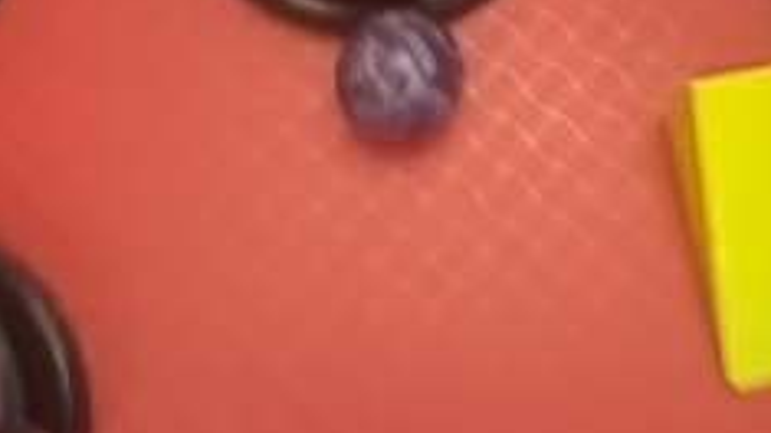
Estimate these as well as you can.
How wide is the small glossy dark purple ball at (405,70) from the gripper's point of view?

That'd be about 2.4 cm.

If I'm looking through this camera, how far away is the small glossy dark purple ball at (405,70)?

The small glossy dark purple ball at (405,70) sits about 21.3 cm away.

